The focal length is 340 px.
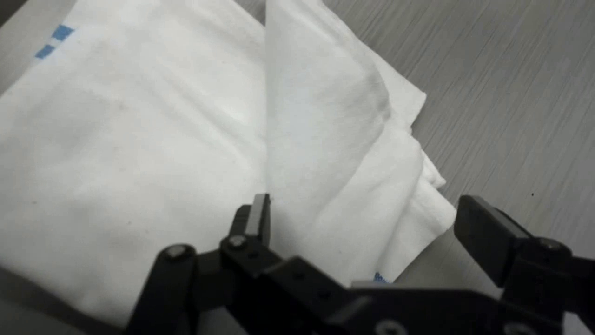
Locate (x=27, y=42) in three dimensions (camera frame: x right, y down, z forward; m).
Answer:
(-0.162, -0.076, 0.203)

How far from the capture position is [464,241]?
6.04 inches

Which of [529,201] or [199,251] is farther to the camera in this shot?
[529,201]

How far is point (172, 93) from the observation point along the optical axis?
209 millimetres

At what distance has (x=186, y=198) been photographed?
0.669 ft

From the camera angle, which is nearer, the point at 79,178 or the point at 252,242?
the point at 252,242

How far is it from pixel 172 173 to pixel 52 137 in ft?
0.220

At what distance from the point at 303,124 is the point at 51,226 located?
14.9 centimetres

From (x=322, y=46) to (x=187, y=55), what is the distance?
87 millimetres

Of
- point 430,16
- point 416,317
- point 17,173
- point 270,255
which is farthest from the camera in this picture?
point 430,16

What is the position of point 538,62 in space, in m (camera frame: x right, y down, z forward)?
(0.199, -0.089, 0.285)

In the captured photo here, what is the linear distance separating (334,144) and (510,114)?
17.4 centimetres

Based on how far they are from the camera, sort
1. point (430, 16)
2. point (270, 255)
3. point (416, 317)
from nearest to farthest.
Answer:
point (416, 317) → point (270, 255) → point (430, 16)

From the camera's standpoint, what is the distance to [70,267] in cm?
18.7

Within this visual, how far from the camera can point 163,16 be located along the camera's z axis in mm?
214

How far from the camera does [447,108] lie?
263mm

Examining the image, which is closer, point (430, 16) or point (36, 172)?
point (36, 172)

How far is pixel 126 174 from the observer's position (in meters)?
0.198

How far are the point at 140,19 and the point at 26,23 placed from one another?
65 millimetres

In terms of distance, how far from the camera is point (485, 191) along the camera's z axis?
26.8cm

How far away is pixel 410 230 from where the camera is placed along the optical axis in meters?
0.219

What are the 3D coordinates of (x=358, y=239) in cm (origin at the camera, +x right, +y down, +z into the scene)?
(3.4, 4.1, 19.9)

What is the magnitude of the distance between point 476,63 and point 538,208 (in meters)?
0.128
